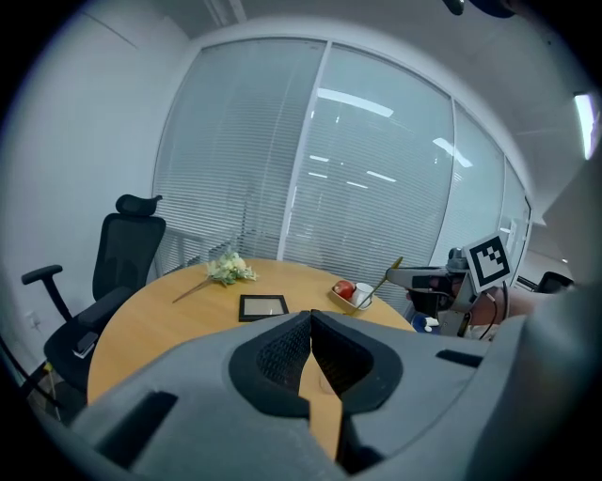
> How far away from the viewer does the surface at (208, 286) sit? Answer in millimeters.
about 443 mm
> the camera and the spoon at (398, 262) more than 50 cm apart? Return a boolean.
false
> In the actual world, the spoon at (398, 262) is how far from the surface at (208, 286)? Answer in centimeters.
about 57.1 cm
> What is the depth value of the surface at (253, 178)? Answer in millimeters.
about 748 mm
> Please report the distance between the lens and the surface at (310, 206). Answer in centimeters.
about 78.6 cm
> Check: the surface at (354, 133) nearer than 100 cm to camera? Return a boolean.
true
